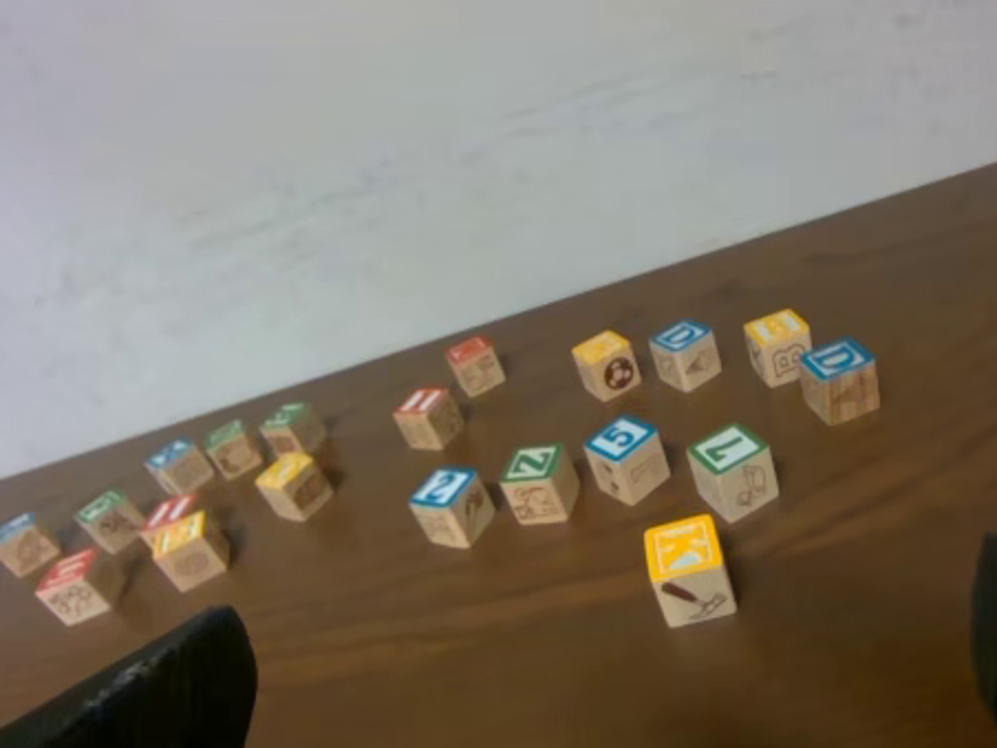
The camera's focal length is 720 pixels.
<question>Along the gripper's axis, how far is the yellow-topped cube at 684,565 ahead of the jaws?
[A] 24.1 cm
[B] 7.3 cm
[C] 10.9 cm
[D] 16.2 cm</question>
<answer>D</answer>
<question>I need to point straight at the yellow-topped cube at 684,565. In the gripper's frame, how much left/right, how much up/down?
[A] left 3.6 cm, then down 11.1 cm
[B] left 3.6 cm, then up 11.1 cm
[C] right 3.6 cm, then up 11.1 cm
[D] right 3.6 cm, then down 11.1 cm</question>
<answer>D</answer>
